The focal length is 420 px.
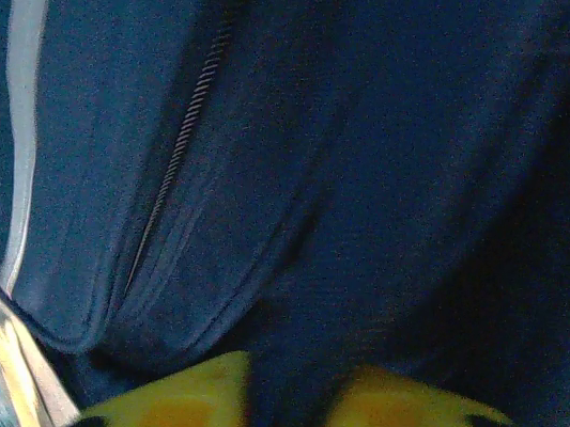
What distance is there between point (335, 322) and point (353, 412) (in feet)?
0.049

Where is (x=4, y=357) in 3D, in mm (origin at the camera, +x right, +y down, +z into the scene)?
(-228, 117, 332)

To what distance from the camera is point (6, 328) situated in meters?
0.318

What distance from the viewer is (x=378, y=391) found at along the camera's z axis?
0.071m

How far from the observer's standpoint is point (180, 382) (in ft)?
0.243

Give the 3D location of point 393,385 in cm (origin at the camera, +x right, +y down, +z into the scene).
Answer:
(1.9, 3.0, 7.2)

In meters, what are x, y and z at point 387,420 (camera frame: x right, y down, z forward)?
(0.016, 0.032, 0.064)

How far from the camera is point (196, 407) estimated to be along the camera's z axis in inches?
2.73

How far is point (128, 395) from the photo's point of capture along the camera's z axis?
7.0 centimetres

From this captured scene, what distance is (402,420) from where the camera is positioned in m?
0.065

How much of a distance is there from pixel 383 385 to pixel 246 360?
0.027 meters

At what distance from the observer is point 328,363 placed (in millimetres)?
73

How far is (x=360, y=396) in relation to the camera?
6.9 cm

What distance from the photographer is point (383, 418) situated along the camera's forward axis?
0.064 metres
